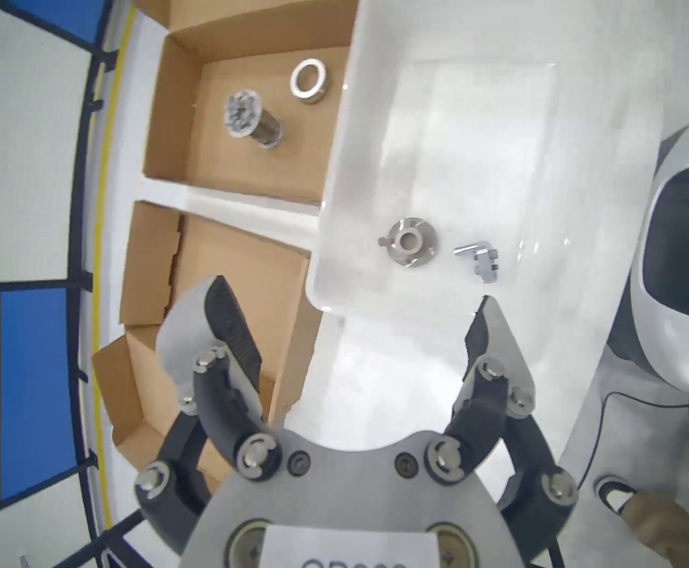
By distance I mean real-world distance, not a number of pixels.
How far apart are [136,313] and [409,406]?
436 millimetres

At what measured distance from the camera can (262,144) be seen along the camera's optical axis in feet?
1.187

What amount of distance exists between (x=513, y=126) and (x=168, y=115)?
488mm

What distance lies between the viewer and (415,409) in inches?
11.93

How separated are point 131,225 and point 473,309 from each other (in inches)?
18.81

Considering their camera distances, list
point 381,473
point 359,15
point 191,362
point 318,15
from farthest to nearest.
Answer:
1. point 318,15
2. point 359,15
3. point 191,362
4. point 381,473

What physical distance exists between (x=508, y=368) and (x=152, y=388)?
0.499m

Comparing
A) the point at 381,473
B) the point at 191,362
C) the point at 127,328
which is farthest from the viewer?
the point at 127,328

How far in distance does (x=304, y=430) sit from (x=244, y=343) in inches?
12.27

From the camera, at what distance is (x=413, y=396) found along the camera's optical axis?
0.302 metres

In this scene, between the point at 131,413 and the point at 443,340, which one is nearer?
the point at 443,340

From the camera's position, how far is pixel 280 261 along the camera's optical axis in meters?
0.350

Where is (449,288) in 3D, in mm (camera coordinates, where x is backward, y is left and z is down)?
(-282, -121, 2)

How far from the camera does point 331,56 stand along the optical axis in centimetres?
32.2

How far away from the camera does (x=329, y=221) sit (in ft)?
0.802

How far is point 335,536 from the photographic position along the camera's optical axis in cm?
4.8

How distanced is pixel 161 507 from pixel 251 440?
0.031 m

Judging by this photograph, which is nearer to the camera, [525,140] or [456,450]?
[456,450]

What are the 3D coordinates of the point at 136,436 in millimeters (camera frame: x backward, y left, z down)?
(-439, 367, 270)

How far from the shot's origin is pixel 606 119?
8.42 inches

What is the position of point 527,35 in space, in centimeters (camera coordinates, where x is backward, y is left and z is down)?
(-23.0, -18.9, -25.3)

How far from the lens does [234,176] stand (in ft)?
1.314

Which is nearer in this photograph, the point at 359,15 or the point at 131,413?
the point at 359,15
